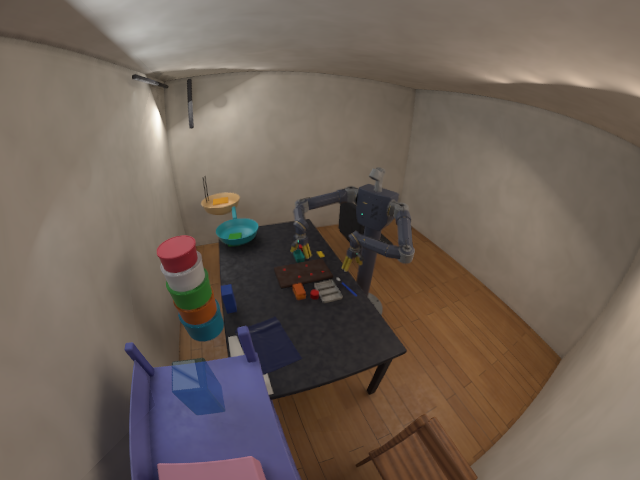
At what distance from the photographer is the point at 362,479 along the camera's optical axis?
1.10m

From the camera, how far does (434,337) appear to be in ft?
7.35

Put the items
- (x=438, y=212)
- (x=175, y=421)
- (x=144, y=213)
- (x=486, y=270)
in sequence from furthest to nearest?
(x=438, y=212), (x=486, y=270), (x=144, y=213), (x=175, y=421)

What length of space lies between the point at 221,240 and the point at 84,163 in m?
1.50

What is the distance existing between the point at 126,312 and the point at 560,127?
414.4 centimetres

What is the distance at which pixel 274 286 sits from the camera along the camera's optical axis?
1.84 metres

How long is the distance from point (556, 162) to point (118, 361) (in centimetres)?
402.9

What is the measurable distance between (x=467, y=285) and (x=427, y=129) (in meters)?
2.54

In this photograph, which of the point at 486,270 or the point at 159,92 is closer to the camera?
the point at 159,92

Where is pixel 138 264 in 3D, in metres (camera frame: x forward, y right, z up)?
(1.487, -1.375, -0.186)

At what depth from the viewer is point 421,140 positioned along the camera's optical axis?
12.067 ft

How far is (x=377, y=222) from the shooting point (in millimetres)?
1906

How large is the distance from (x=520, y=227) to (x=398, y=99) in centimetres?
273.4

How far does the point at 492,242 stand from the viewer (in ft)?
9.00

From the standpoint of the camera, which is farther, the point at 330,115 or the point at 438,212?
the point at 438,212

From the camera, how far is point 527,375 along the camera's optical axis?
1635mm

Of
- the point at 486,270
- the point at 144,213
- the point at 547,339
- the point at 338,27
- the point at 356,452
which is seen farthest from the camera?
the point at 486,270

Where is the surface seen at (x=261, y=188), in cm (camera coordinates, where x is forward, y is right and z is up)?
(347.2, -86.2, 75.9)

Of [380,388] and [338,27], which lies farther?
[380,388]

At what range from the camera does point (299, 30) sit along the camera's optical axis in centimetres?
107.7

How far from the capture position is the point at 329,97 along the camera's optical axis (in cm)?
310.5

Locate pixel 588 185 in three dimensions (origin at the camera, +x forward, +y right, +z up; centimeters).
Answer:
(133.8, 273.1, 55.4)

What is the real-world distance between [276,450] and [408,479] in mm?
734
